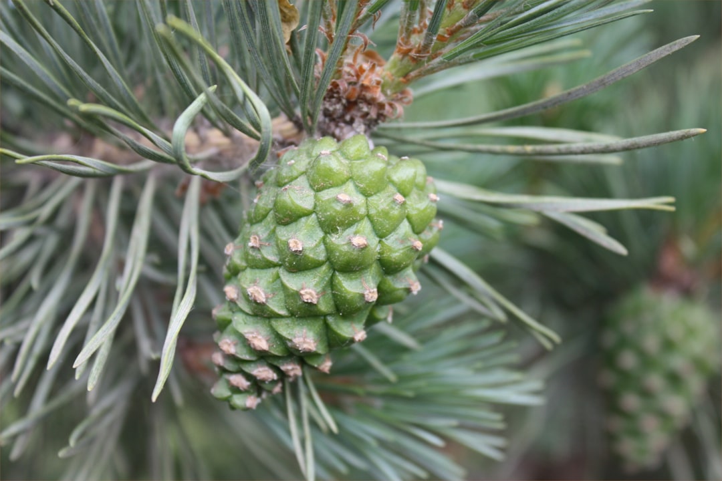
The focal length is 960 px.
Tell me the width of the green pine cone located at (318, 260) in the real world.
Roughly 2.5 cm.
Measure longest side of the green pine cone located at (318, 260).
Roughly 4.3 cm.
